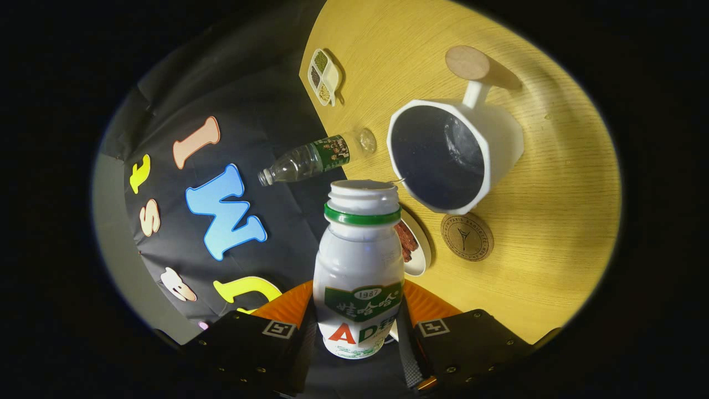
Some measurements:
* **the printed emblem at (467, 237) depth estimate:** 232 millimetres.
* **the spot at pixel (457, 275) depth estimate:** 305 millimetres.
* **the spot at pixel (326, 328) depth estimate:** 101 millimetres.
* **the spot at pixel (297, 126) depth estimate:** 610 millimetres.
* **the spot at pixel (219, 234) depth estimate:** 536 millimetres.
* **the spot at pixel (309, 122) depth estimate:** 619 millimetres.
